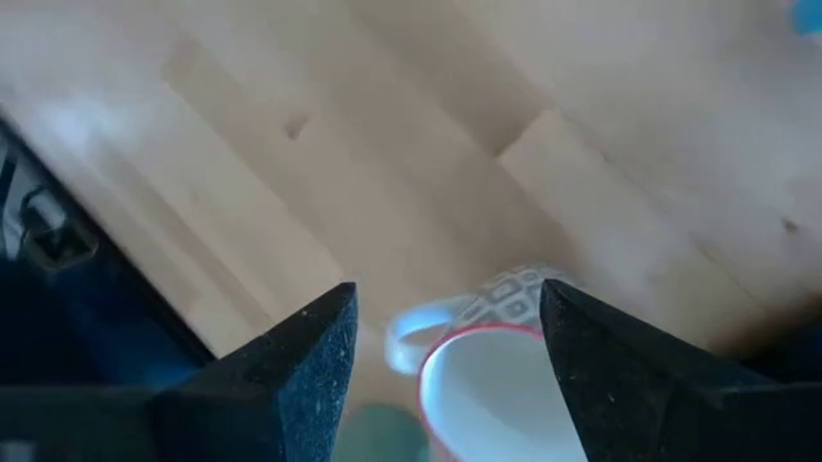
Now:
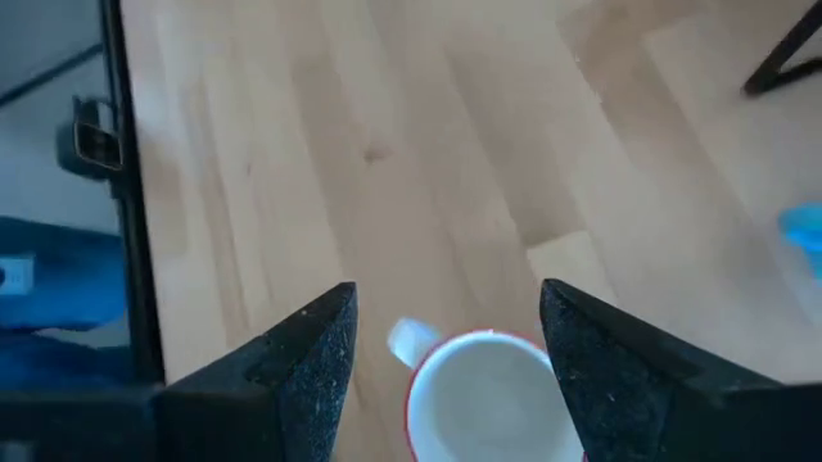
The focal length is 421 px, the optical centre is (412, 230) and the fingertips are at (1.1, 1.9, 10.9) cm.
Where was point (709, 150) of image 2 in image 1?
out of view
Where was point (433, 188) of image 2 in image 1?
[371, 136]
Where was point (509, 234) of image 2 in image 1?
[472, 150]
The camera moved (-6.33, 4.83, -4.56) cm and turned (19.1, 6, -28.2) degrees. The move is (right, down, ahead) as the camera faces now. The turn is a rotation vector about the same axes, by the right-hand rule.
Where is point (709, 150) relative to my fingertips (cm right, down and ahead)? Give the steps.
Match in image 1: out of view, so can't triangulate
Depth ≈ 28.2 cm
Right of the camera ≈ 20.2 cm
Down from the camera ≈ -5.4 cm
Offset = (right, down, depth) − fingertips = (20.2, -5.4, 28.2) − (1.1, 1.9, 10.9) = (19.1, -7.3, 17.3) cm
Between the fingers? no
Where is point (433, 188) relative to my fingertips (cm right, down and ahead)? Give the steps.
Match in image 1: (371, 136)
Lens distortion: small
Corrected for the turn = (371, 136) rotated by (-19.1, -6, 28.2) degrees = (344, 254)
Shift in x = 344 − 433 = -89 px
Pixels from centre = 344 − 412 = -68 px
Depth = (focal length × move right − pixels from centre × move ahead) / shift = (421 × (-6.33) − (-68) × (-4.56)) / (-89) = (-2664.93 − 310.08) / (-89) = -2975.01 / (-89) = 33.4 cm
Right of the camera = (x − centre x) × depth / focal length = (433 − 412) × 33.4 / 421 = 1.7 cm
Down from the camera = (y − centre y) × depth / focal length = (188 − 230) × 33.4 / 421 = -3.3 cm
Offset = (right, down, depth) − fingertips = (1.7, -3.3, 33.4) − (1.1, 1.9, 10.9) = (0.6, -5.2, 22.5) cm
Between the fingers? no
